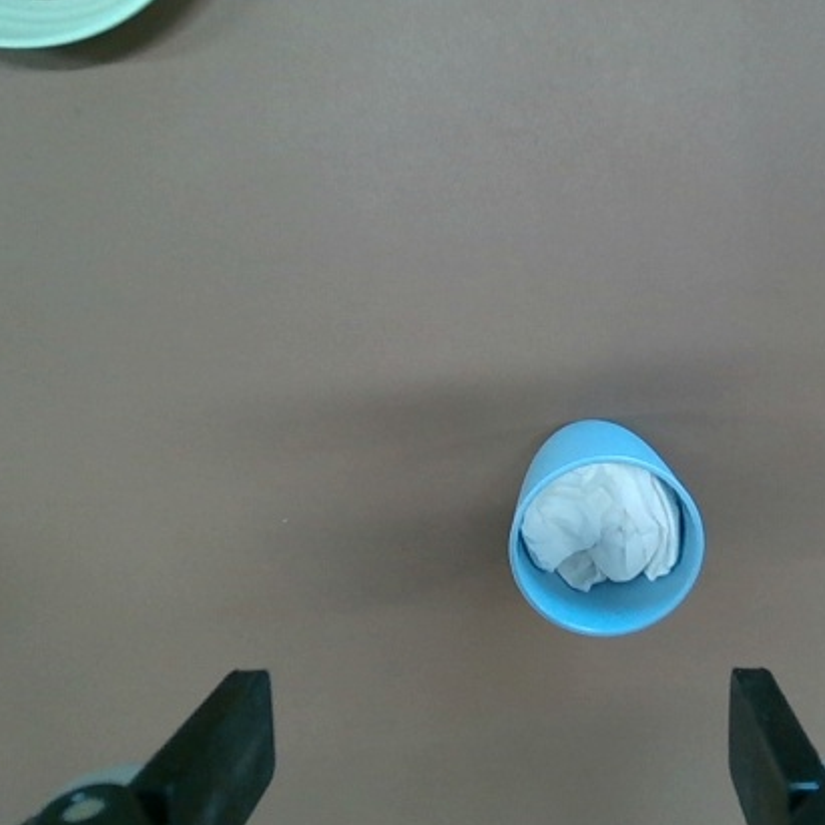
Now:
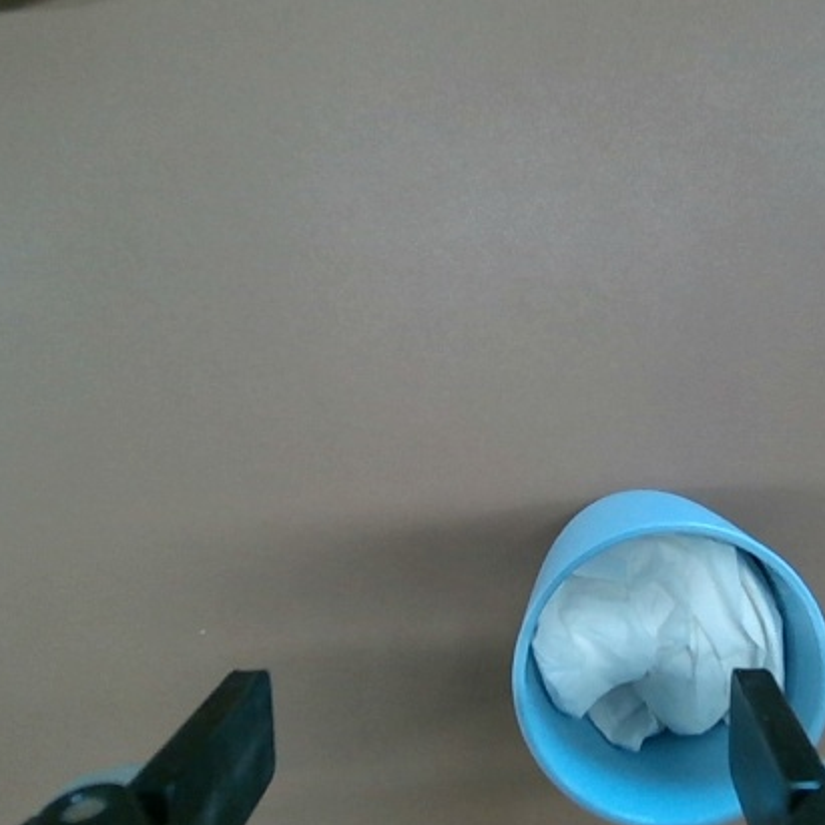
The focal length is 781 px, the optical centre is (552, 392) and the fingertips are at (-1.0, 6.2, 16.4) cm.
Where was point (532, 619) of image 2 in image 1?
[520, 514]
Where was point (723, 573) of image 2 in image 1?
[644, 484]
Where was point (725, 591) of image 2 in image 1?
[644, 494]
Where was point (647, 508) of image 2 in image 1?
[598, 439]
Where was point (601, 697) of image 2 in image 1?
[565, 559]
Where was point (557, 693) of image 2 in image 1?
[536, 557]
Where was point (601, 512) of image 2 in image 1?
[567, 439]
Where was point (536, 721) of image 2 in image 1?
[523, 574]
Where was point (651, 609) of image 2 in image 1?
[597, 504]
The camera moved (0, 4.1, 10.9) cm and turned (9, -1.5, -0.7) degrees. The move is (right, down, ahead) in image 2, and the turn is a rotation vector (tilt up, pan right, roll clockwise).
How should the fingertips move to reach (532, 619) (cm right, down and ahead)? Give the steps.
Same point in image 1: (520, 514)
Lens distortion: small
With the camera's turn undone = (520, 514) rotated by (-9, 1.5, 0.7) degrees = (537, 643)
Disparity in y = 643 − 619 = 24 px
Pixels from centre = 643 − 392 = 251 px
Depth = (focal length × move down − pixels from centre × move ahead) ÷ disparity = (781 × 4.1 − 251 × 10.9) ÷ 24 = (3202.1 − 2735.9) ÷ 24 = 466.2 ÷ 24 = 19.4 cm
Right of the camera = (x − centre x) × depth ÷ focal length = (532 − 552) × 19.4 ÷ 781 = -0.5 cm
Down from the camera = (y − centre y) × depth ÷ focal length = (619 − 392) × 19.4 ÷ 781 = 5.6 cm
Offset = (right, down, depth) − fingertips = (-0.5, 5.6, 19.4) − (-1.0, 6.2, 16.4) = (0.5, -0.6, 3.0) cm
Between the fingers? no
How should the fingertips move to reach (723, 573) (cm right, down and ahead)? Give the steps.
Same point in image 1: (644, 484)
Lens distortion: small
With the camera's turn undone = (644, 484) rotated by (-9, 1.5, 0.7) degrees = (666, 614)
Disparity in x = 666 − 723 = -57 px
Pixels from centre = 666 − 552 = 114 px
Depth = (focal length × move right − pixels from centre × move ahead) ÷ disparity = (781 × 0 − 114 × 10.9) ÷ (-57) = (0 − 1242.6) ÷ (-57) = -1242.6 ÷ (-57) = 21.8 cm
Right of the camera = (x − centre x) × depth ÷ focal length = (723 − 552) × 21.8 ÷ 781 = 4.8 cm
Down from the camera = (y − centre y) × depth ÷ focal length = (573 − 392) × 21.8 ÷ 781 = 5.1 cm
Offset = (right, down, depth) − fingertips = (4.8, 5.1, 21.8) − (-1.0, 6.2, 16.4) = (5.8, -1.1, 5.4) cm
Between the fingers? no
